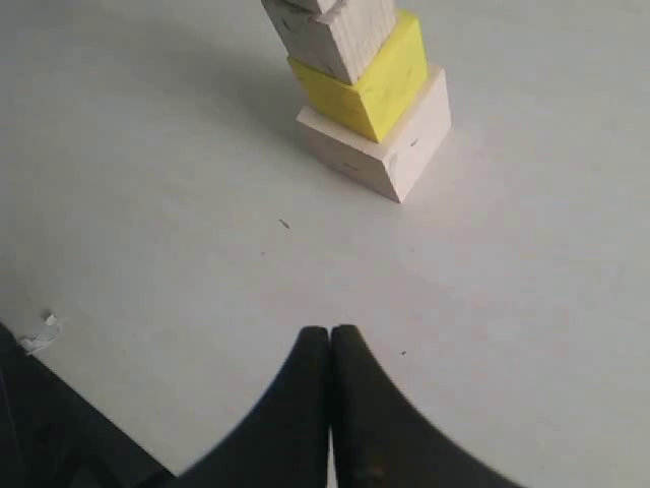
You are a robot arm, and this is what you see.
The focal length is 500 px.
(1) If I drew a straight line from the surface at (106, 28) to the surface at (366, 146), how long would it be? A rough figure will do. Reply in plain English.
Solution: Approximately 17 in.
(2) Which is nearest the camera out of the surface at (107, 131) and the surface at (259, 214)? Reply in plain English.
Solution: Closer: the surface at (259, 214)
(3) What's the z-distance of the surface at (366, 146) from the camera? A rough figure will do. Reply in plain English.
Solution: It's about 14 in away.
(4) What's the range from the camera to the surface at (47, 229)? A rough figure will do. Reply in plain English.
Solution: About 21 in from the camera.
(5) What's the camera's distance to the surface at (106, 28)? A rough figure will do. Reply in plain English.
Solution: Estimated at 24 in.
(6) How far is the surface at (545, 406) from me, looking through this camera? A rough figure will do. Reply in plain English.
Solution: 13 in from the camera.
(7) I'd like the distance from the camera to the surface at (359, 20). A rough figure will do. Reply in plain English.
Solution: Roughly 11 in.
